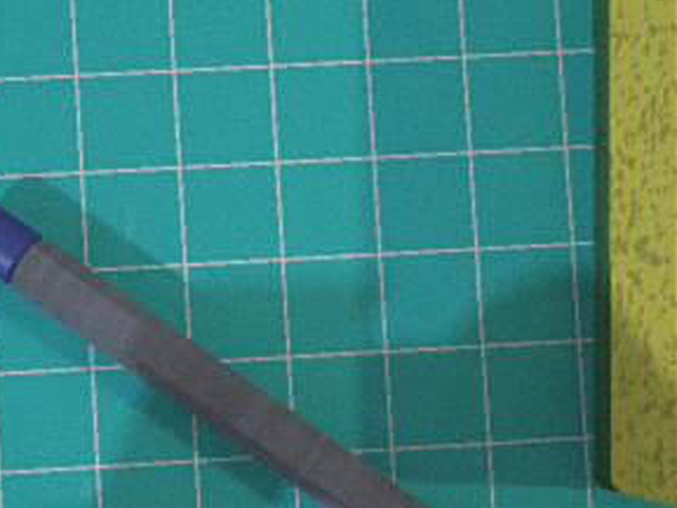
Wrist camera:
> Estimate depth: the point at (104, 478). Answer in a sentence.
The camera is separated from the point at (104, 478) by 15.1 centimeters.
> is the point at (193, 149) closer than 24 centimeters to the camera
Yes.
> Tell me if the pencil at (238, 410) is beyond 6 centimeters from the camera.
Yes.
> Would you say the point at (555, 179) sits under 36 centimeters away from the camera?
Yes.
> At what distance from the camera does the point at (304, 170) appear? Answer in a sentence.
The estimated depth of the point at (304, 170) from the camera is 16.5 centimeters.
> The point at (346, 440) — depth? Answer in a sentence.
From where the picture was taken, the point at (346, 440) is about 15.8 centimeters away.
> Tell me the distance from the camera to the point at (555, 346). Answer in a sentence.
The camera is separated from the point at (555, 346) by 16.6 centimeters.
